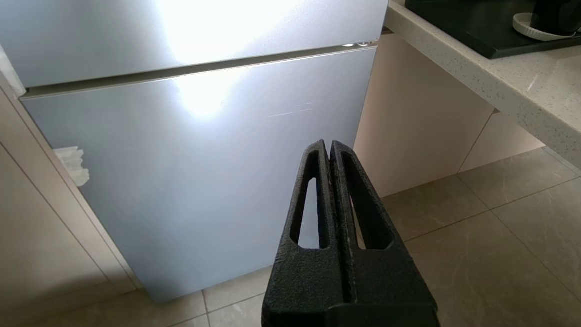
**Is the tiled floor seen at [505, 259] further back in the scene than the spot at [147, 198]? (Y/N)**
Y

